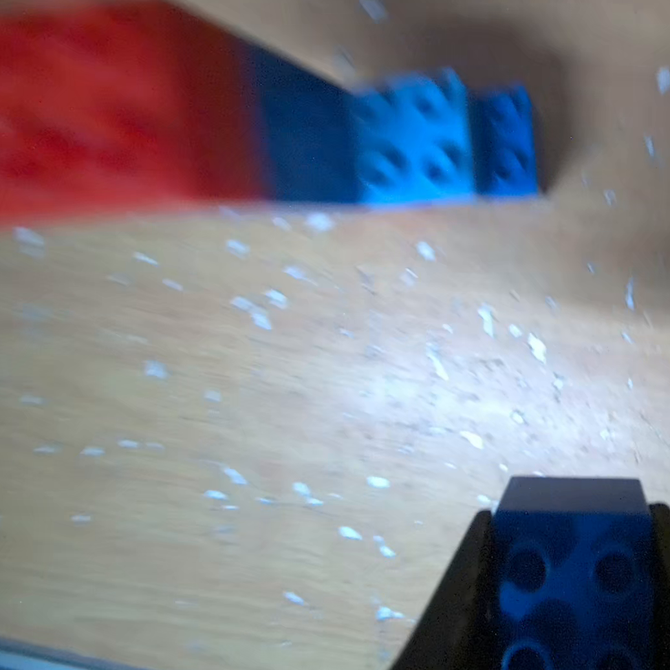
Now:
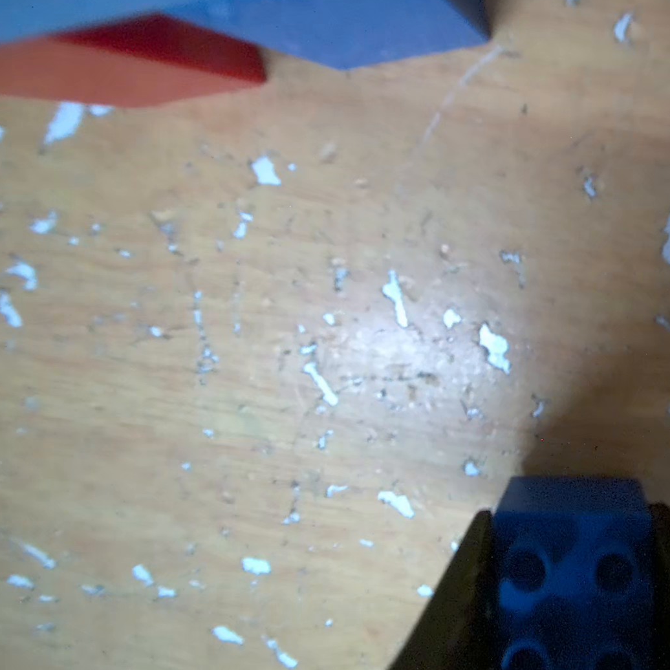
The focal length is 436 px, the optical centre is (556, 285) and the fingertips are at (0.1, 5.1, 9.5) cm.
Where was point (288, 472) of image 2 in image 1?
[409, 419]
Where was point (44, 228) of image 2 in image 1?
[293, 272]
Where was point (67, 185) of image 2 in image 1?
[313, 251]
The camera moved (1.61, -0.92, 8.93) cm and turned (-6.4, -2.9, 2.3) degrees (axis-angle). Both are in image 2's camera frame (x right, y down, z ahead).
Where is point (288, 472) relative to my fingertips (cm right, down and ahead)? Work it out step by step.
Same point in image 1: (409, 419)
Lens distortion: small
Without the rotation = (409, 419) rotated by (6.4, 2.9, -2.3) degrees = (441, 371)
Shift in x = 441 - 288 = 153 px
Pixels from centre = 441 - 556 = -115 px
Depth = (focal length * move right - pixels from centre * move ahead) / shift = (436 * 1.61 - (-115) * 8.93) / 153 = (701.96 - (-1026.95)) / 153 = 1728.91 / 153 = 11.3 cm
Right of the camera: about -7.0 cm
Down from the camera: about 4.5 cm
Offset = (right, down, depth) - fingertips = (-7.0, 4.5, 11.3) - (0.1, 5.1, 9.5) = (-7.1, -0.6, 1.8) cm
Between the fingers? no
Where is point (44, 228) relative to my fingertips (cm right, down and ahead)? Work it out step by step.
Same point in image 1: (293, 272)
Lens distortion: small
Without the rotation = (293, 272) rotated by (6.4, 2.9, -2.3) degrees = (319, 234)
Shift in x = 319 - 44 = 275 px
Pixels from centre = 319 - 556 = -237 px
Depth = (focal length * move right - pixels from centre * move ahead) / shift = (436 * 1.61 - (-237) * 8.93) / 275 = (701.96 - (-2116.41)) / 275 = 2818.37 / 275 = 10.2 cm
Right of the camera: about -12.1 cm
Down from the camera: about -1.2 cm
Offset = (right, down, depth) - fingertips = (-12.1, -1.2, 10.2) - (0.1, 5.1, 9.5) = (-12.2, -6.3, 0.7) cm
Between the fingers? no
